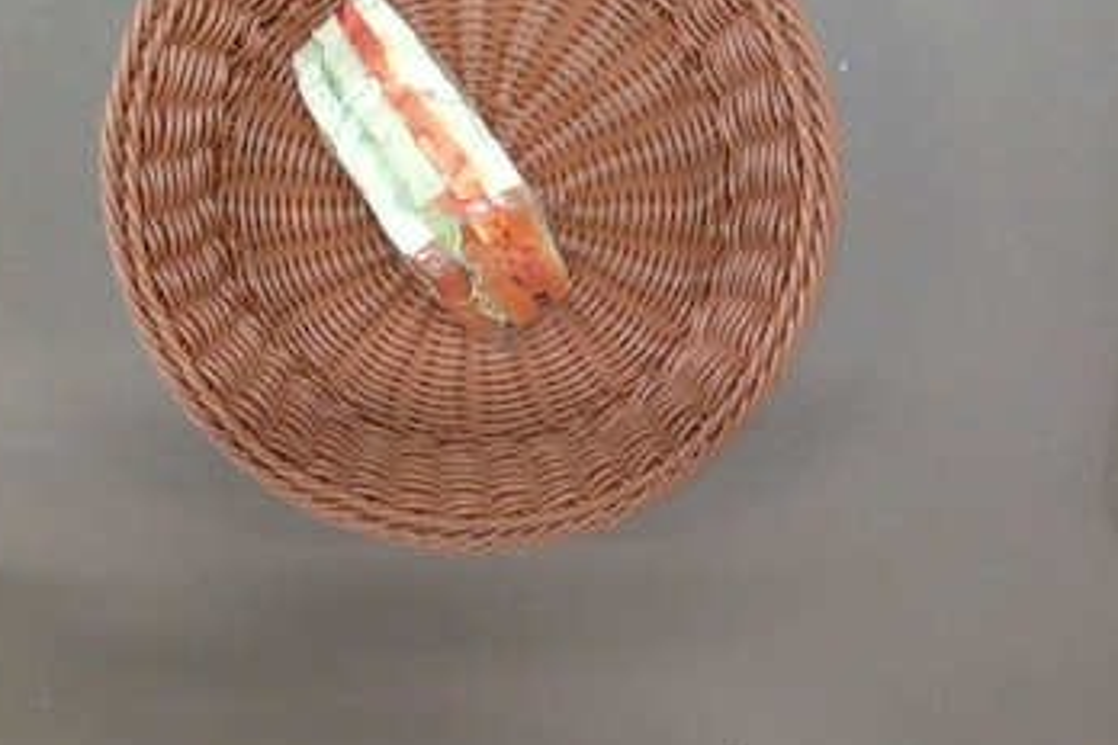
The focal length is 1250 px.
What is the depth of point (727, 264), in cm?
53.8
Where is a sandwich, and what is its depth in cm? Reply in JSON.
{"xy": [422, 162], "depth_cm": 43.5}
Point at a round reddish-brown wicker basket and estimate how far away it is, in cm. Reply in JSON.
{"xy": [229, 354], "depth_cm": 53.6}
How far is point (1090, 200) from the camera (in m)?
0.549
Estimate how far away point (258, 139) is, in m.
0.532
